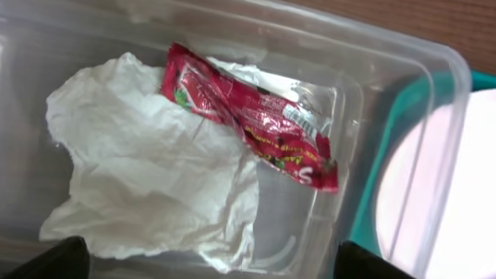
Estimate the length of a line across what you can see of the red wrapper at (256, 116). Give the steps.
Actual size ≈ 13.0 cm
Endpoints: (167, 62), (337, 165)
Apparent size = √((337 − 167)² + (165 − 62)²) = 199 px
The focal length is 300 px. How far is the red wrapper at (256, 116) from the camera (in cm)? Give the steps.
Depth = focal length × actual size ÷ apparent size = 300 × 13.0 ÷ 199 = 19.6 cm
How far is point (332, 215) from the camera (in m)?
0.247
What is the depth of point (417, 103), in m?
0.229
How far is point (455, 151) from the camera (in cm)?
25.0
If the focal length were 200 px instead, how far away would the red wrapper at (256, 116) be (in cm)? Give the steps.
Depth = focal length × actual size ÷ apparent size = 200 × 13.0 ÷ 199 = 13.1 cm
